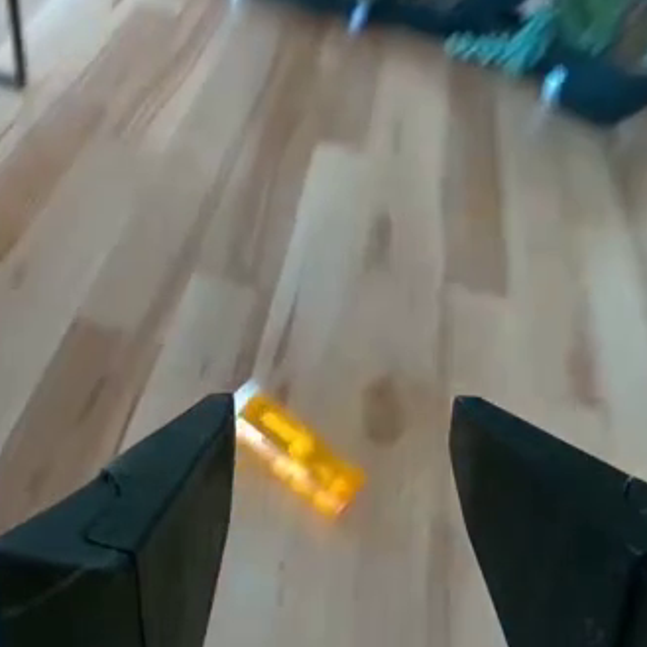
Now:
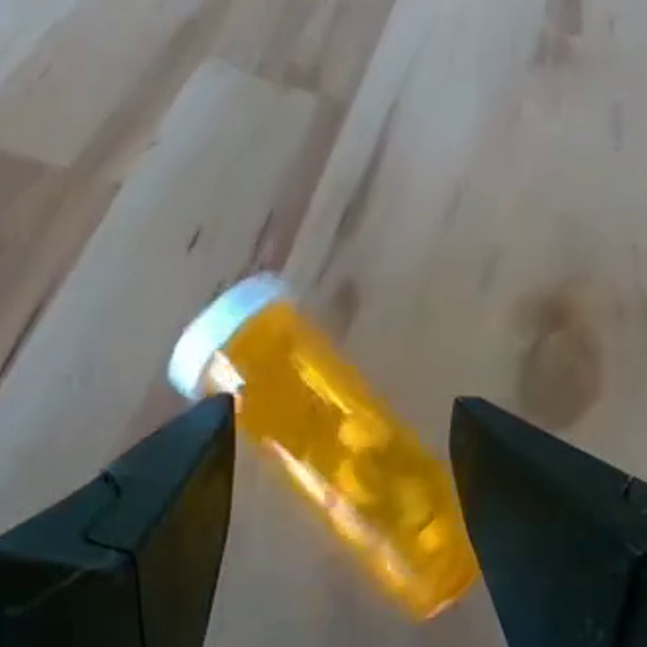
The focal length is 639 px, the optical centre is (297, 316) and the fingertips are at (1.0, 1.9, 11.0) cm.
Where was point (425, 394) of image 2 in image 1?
[324, 433]
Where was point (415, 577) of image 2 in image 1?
[333, 502]
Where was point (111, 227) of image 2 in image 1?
[162, 363]
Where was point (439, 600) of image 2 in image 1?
[341, 506]
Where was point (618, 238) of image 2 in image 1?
[410, 355]
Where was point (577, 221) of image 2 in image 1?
[391, 347]
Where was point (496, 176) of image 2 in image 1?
[351, 327]
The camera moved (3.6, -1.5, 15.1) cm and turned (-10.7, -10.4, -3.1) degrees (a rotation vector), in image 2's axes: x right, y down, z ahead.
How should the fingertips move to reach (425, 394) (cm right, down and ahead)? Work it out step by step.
Match in image 1: (324, 433)
Lens distortion: small
With the camera's turn undone = (324, 433) rotated by (10.7, 10.4, 3.1) degrees = (438, 318)
Shift in y = 318 - 394 = -76 px
Pixels from centre = 318 - 316 = 2 px
Depth = (focal length * move down - pixels from centre * move ahead) / shift = (639 * (-1.5) - 2 * 15.1) / (-76) = (-958.5 - 30.2) / (-76) = -988.7 / (-76) = 13.0 cm
Right of the camera = (x - centre x) * depth / focal length = (425 - 297) * 13.0 / 639 = 2.6 cm
Down from the camera = (y - centre y) * depth / focal length = (394 - 316) * 13.0 / 639 = 1.6 cm
Offset = (right, down, depth) - fingertips = (2.6, 1.6, 13.0) - (1.0, 1.9, 11.0) = (1.6, -0.3, 2.0) cm
If I closed now, would that point be between the fingertips? no
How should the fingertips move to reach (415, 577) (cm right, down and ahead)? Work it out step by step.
Match in image 1: (333, 502)
Lens distortion: small
With the camera's turn undone = (333, 502) rotated by (10.7, 10.4, 3.1) degrees = (442, 385)
Shift in y = 385 - 577 = -192 px
Pixels from centre = 385 - 316 = 69 px
Depth = (focal length * move down - pixels from centre * move ahead) / shift = (639 * (-1.5) - 69 * 15.1) / (-192) = (-958.5 - 1041.9) / (-192) = -2000.4 / (-192) = 10.4 cm
Right of the camera = (x - centre x) * depth / focal length = (415 - 297) * 10.4 / 639 = 1.9 cm
Down from the camera = (y - centre y) * depth / focal length = (577 - 316) * 10.4 / 639 = 4.2 cm
Offset = (right, down, depth) - fingertips = (1.9, 4.2, 10.4) - (1.0, 1.9, 11.0) = (0.9, 2.3, -0.6) cm
If I closed now, would that point be between the fingertips? no
